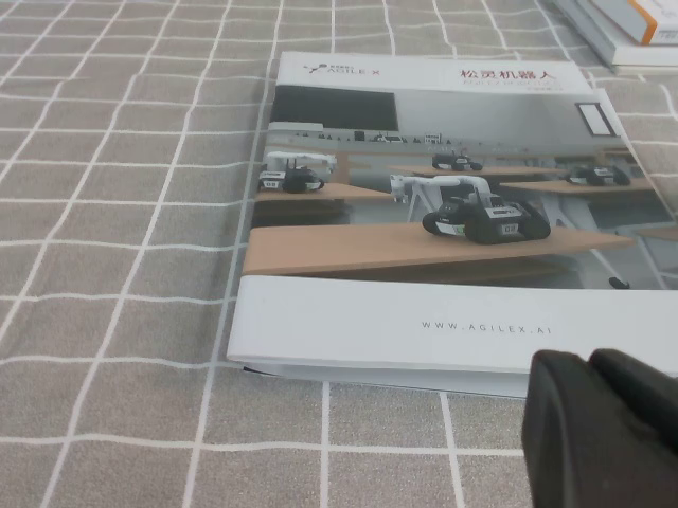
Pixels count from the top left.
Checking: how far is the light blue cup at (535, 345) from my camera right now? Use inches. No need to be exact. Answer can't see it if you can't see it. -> can't see it
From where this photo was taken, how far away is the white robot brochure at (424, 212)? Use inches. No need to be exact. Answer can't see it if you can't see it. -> 12 in
